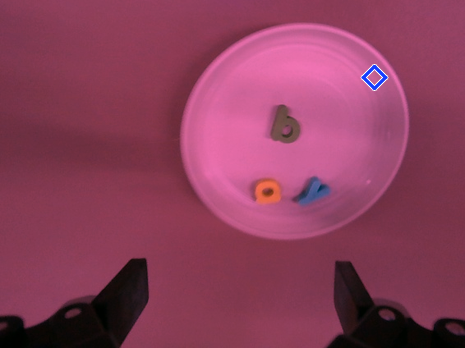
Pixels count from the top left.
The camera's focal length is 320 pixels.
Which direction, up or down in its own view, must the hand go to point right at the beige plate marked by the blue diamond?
up
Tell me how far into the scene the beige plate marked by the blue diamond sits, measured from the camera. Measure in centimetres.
27.0
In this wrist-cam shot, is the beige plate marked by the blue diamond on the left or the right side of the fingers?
right
